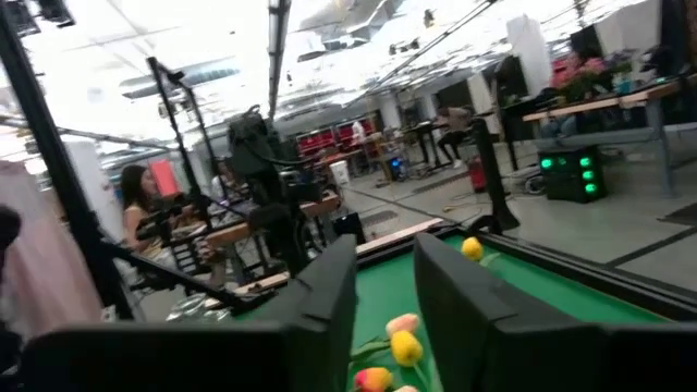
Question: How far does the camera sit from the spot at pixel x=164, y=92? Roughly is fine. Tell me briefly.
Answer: The range from the camera to the spot at pixel x=164, y=92 is 212 centimeters.

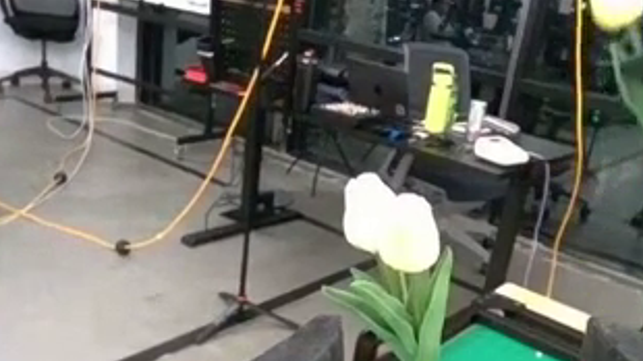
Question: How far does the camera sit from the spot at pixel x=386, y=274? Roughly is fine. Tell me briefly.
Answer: The range from the camera to the spot at pixel x=386, y=274 is 38 centimeters.

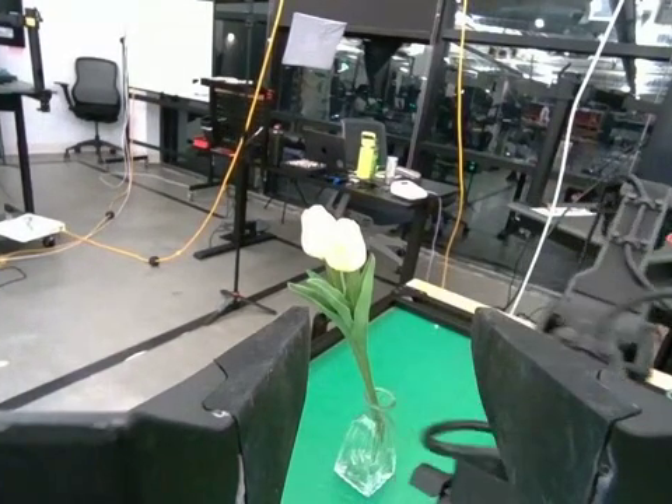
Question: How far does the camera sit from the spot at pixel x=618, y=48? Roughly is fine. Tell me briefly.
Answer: The range from the camera to the spot at pixel x=618, y=48 is 301 centimeters.

